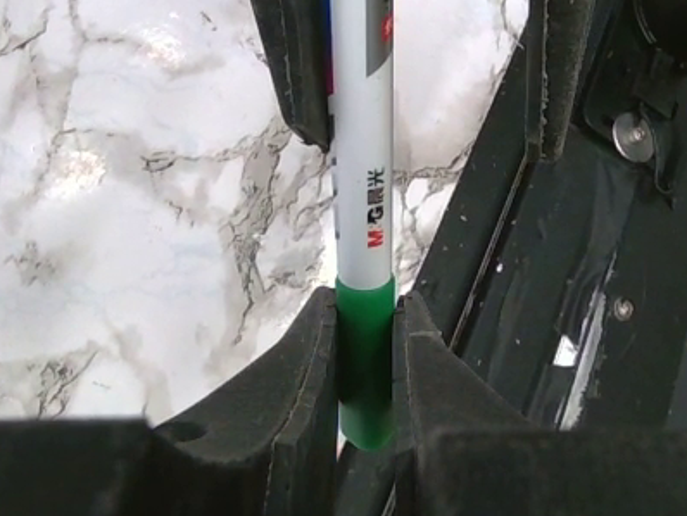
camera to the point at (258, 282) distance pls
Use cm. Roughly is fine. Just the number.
29
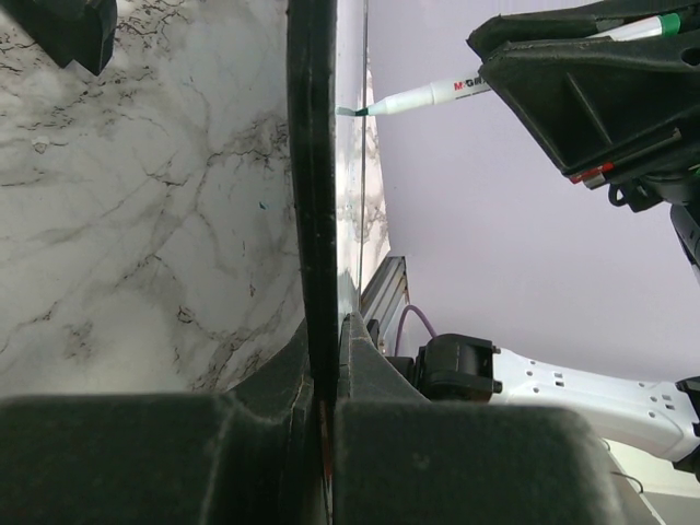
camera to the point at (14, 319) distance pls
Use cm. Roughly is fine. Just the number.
14
